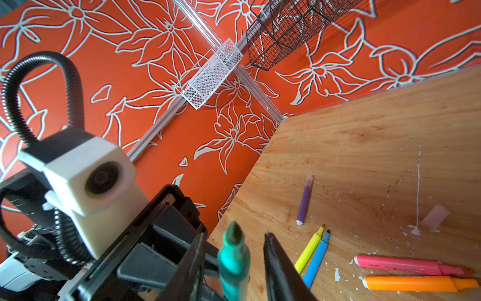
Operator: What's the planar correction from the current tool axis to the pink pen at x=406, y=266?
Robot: right: 24.6 cm / down: 16.4 cm
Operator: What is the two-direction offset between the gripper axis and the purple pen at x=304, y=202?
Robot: right: 18.5 cm / down: 23.4 cm
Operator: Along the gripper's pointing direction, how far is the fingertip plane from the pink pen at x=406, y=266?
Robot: 7.8 cm
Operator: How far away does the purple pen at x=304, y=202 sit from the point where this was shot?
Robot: 43.9 cm
